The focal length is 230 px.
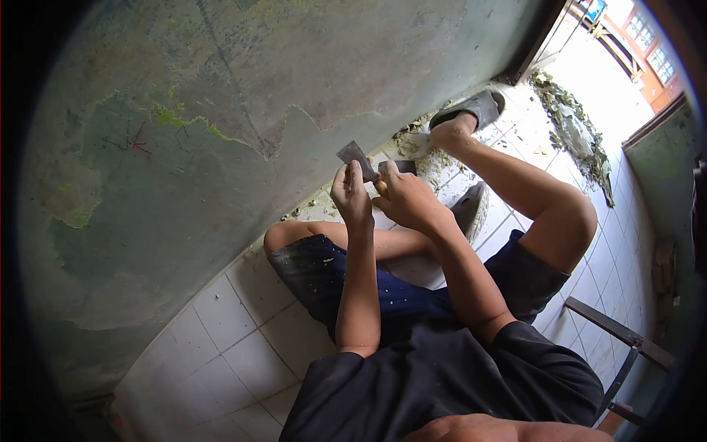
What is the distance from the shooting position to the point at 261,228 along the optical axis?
59.8 centimetres

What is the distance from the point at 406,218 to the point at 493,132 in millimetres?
631

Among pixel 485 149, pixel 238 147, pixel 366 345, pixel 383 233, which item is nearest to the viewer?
pixel 238 147

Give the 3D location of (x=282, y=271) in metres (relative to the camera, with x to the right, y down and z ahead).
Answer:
(-0.182, 0.112, 0.484)

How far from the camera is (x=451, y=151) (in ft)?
1.91

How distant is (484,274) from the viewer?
0.33 metres

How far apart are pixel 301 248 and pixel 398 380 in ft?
1.10

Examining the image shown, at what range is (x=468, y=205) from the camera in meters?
0.55

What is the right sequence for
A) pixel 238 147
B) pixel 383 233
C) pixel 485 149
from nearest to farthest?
pixel 238 147, pixel 485 149, pixel 383 233

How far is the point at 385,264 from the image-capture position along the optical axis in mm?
619

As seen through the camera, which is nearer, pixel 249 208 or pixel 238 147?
pixel 238 147

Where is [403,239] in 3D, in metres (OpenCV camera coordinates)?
(0.106, 0.047, 0.582)

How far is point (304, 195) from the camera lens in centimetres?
63.2

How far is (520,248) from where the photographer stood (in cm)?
35.6

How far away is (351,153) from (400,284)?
317mm

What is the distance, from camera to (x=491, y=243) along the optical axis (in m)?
0.62

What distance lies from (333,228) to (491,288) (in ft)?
1.22

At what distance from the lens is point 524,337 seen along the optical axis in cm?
23.5

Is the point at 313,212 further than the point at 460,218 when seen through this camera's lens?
Yes

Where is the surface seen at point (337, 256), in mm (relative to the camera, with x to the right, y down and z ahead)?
(-56, 77, 501)

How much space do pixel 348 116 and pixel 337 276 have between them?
348mm

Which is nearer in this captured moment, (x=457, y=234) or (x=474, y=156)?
(x=457, y=234)

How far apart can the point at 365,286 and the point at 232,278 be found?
0.48 m
